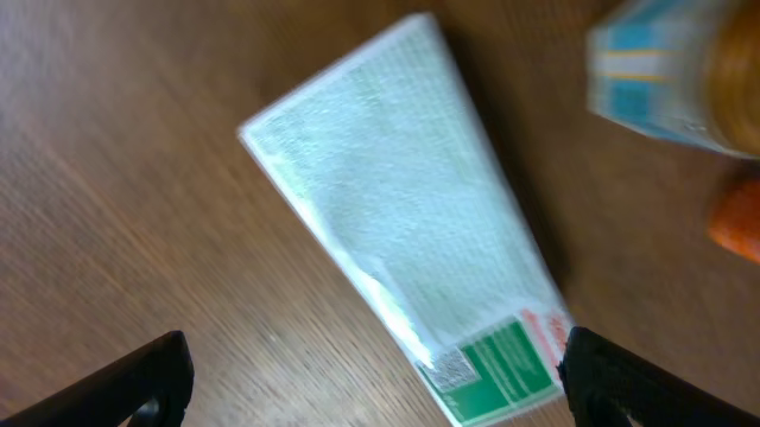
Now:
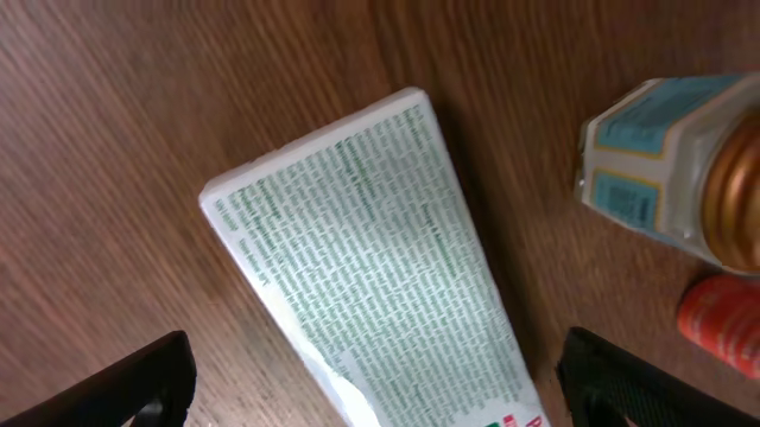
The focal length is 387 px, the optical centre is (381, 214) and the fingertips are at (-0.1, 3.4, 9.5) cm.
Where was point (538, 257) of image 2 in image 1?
[556, 174]
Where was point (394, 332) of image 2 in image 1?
[415, 238]
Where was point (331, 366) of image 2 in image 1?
[362, 269]
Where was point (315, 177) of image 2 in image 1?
[336, 102]
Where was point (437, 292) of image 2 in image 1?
[454, 199]
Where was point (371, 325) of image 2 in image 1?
[394, 232]
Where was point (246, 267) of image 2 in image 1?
[283, 186]
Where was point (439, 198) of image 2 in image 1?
[448, 112]
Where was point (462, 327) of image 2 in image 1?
[478, 231]
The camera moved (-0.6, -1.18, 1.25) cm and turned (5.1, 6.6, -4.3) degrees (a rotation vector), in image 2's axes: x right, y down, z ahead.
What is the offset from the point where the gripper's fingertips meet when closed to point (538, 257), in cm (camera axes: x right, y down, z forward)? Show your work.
Match in image 1: (556, 174)
Lens distortion: small
With the camera's turn undone = (556, 174) rotated by (-5.1, -6.6, 4.3) degrees = (505, 221)
Parallax in y = 221 − 257 = -36 px
Pixels from centre = 221 − 214 = 7 px
Depth = (focal length × move down − pixels from centre × move ahead) ÷ parallax = (387 × (-1.18) − 7 × 1.25) ÷ (-36) = (-456.66 − 8.75) ÷ (-36) = -465.41 ÷ (-36) = 12.9 cm
Right of the camera = (x − centre x) × depth ÷ focal length = (538 − 381) × 12.9 ÷ 387 = 5.2 cm
Down from the camera = (y − centre y) × depth ÷ focal length = (257 − 214) × 12.9 ÷ 387 = 1.4 cm
Offset = (right, down, depth) − fingertips = (5.2, 1.4, 12.9) − (-0.1, 3.4, 9.5) = (5.3, -2.0, 3.4) cm
Is that point where the fingertips would close? no
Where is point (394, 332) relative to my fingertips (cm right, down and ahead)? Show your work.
Match in image 1: (415, 238)
Lens distortion: small
With the camera's turn undone = (415, 238) rotated by (-5.1, -6.6, 4.3) degrees = (367, 274)
Parallax in y = 274 − 332 = -58 px
Pixels from centre = 274 − 214 = 60 px
Depth = (focal length × move down − pixels from centre × move ahead) ÷ parallax = (387 × (-1.18) − 60 × 1.25) ÷ (-58) = (-456.66 − 75) ÷ (-58) = -531.66 ÷ (-58) = 9.2 cm
Right of the camera = (x − centre x) × depth ÷ focal length = (394 − 381) × 9.2 ÷ 387 = 0.3 cm
Down from the camera = (y − centre y) × depth ÷ focal length = (332 − 214) × 9.2 ÷ 387 = 2.8 cm
Offset = (right, down, depth) − fingertips = (0.3, 2.8, 9.2) − (-0.1, 3.4, 9.5) = (0.4, -0.6, -0.3) cm
Is that point where the fingertips would close? yes
